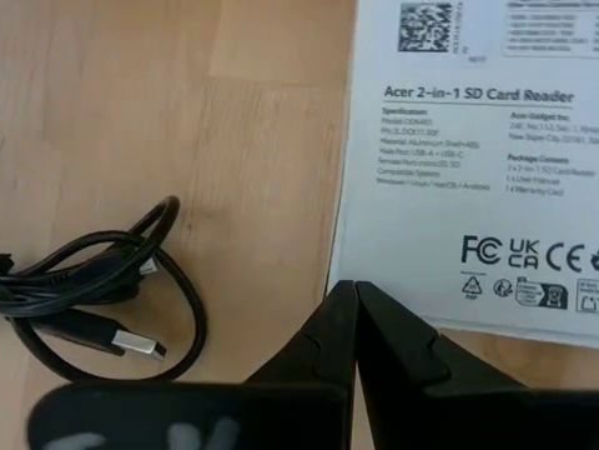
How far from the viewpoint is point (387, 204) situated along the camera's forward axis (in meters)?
0.115

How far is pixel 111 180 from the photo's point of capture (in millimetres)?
137

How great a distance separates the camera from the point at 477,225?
0.109 meters

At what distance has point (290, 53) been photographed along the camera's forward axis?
0.131 meters

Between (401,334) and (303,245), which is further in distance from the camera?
(303,245)

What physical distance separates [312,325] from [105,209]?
0.094 metres

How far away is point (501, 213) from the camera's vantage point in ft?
0.354

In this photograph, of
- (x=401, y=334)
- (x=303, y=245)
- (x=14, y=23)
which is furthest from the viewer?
(x=14, y=23)

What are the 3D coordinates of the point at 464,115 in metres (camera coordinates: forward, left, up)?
(0.112, -0.046, 0.030)

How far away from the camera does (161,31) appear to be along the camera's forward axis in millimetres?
138

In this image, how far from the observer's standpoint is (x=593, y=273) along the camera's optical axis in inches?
4.05

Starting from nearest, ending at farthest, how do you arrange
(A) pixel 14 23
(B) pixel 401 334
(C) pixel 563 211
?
(B) pixel 401 334 < (C) pixel 563 211 < (A) pixel 14 23

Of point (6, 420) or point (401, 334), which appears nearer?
point (401, 334)

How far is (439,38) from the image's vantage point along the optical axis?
0.116 meters

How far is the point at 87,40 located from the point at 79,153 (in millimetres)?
40

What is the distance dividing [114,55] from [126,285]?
0.081 meters

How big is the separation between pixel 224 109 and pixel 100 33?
0.054 meters

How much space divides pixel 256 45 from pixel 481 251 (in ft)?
0.310

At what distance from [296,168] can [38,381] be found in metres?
0.113

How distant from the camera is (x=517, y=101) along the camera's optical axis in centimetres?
11.0

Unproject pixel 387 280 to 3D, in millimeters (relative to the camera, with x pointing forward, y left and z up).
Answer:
(113, -25, -16)

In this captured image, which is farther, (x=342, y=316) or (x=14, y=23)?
(x=14, y=23)

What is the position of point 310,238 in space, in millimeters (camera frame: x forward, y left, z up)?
(126, -3, -4)
